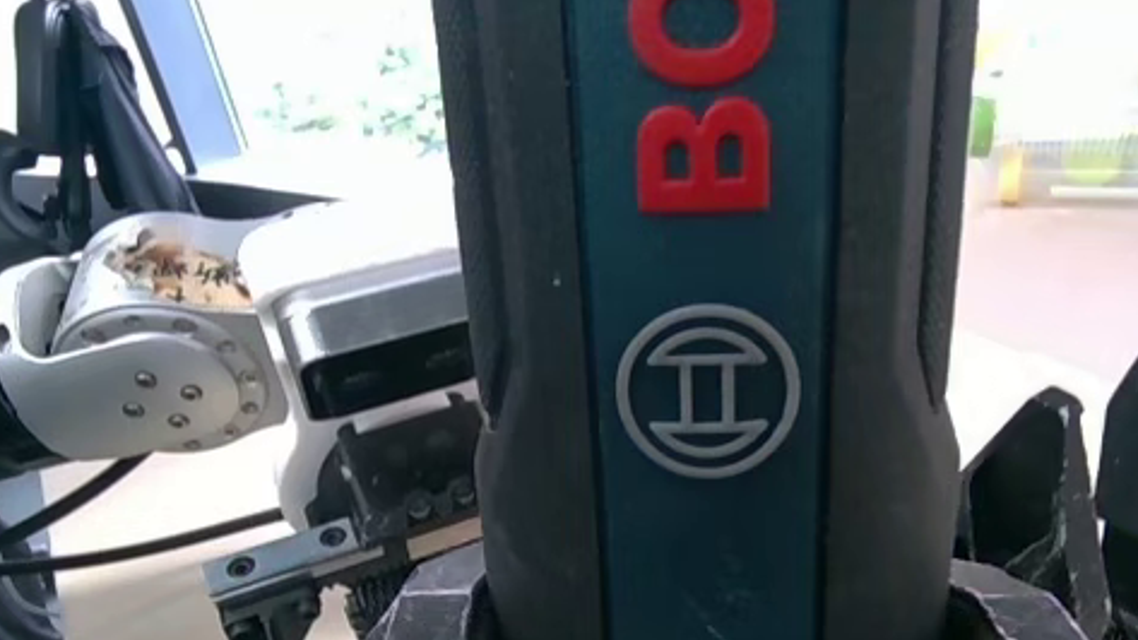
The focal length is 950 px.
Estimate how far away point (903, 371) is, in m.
0.06
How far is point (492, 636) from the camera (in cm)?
7.5
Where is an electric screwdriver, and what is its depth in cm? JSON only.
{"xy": [710, 92], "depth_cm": 5.7}
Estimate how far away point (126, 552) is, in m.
0.34
